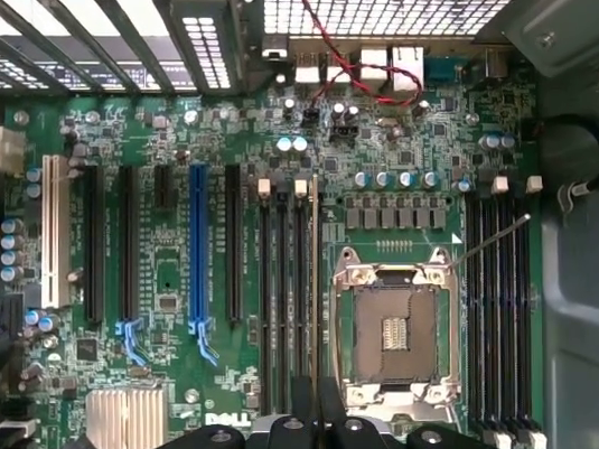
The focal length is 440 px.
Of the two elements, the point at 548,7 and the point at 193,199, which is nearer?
the point at 548,7

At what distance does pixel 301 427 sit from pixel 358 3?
17.9 cm

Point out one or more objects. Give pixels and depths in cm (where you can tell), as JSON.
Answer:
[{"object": "ram", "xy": [315, 286]}, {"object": "CPU socket", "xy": [394, 333], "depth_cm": 26.6}]

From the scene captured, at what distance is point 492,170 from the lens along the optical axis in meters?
0.269

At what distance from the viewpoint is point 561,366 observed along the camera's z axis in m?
0.261

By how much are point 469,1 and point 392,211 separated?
114mm

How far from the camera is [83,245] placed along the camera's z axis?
25.5 cm

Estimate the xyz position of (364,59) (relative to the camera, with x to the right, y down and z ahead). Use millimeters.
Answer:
(35, -90, 242)

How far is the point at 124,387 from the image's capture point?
0.834ft

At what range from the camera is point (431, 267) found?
0.266 m

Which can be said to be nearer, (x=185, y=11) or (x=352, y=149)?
(x=185, y=11)

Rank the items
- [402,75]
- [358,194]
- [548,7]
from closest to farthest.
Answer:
[548,7] < [402,75] < [358,194]

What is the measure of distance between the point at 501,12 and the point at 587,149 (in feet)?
0.287

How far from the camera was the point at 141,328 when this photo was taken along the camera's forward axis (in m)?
0.257

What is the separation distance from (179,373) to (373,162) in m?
0.171

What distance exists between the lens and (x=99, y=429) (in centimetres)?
24.5

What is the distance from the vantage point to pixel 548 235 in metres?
0.274

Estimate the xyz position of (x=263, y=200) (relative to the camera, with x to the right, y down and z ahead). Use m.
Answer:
(-0.021, -0.014, 0.255)
